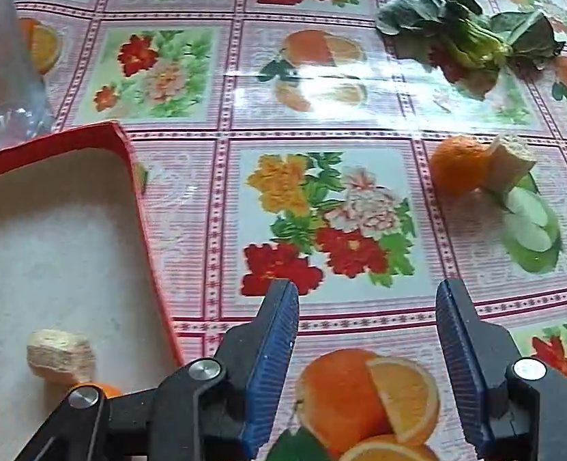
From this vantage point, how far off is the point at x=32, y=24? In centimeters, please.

27.6 centimeters, roughly.

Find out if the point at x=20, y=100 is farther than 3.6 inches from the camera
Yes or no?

Yes

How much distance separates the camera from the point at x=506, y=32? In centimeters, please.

31.7 centimeters, roughly.

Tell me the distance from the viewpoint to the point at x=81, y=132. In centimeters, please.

22.2 centimeters.

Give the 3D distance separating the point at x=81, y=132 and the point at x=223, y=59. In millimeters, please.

The distance is about 126 millimeters.

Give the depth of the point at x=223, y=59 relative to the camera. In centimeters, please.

I'd estimate 29.5 centimeters.

